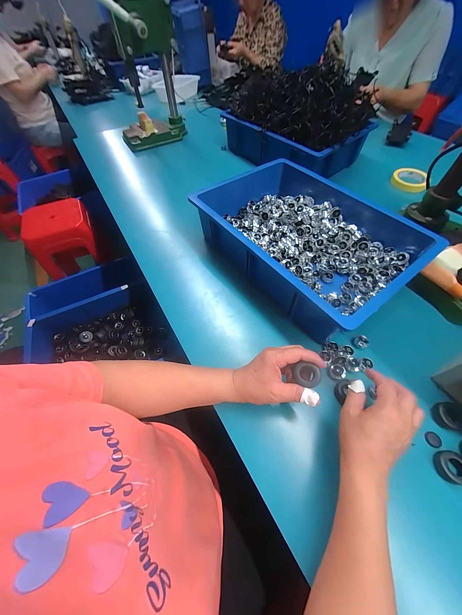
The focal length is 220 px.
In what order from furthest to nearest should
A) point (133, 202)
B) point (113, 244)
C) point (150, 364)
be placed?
1. point (133, 202)
2. point (113, 244)
3. point (150, 364)

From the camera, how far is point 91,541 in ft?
0.516

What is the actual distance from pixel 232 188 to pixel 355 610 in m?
0.712

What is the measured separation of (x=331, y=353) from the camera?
398 millimetres

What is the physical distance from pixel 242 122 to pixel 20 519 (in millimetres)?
1079

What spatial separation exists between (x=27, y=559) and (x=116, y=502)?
0.216 feet

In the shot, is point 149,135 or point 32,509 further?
point 149,135

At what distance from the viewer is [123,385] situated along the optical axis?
0.977 ft

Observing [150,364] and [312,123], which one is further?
[312,123]

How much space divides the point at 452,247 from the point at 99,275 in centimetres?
147.8

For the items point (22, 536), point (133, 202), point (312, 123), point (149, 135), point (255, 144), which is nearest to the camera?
point (22, 536)

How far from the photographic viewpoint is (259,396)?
30.3 cm

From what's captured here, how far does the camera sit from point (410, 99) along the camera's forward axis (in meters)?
1.140

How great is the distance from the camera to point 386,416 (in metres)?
0.265

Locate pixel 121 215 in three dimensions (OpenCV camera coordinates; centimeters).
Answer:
(-87.0, -73.6, 174.8)

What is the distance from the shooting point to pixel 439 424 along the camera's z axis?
34.8 cm

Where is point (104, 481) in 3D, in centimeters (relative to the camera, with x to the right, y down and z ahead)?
(-11.0, 15.2, 19.1)

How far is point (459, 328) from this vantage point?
0.465m

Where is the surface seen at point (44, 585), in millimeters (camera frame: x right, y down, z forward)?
(-108, 162, 127)

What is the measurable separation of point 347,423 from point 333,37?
137.2 cm

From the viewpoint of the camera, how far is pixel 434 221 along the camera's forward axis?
0.532 meters

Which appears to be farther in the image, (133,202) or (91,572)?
(133,202)

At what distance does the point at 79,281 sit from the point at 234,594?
55.77 inches
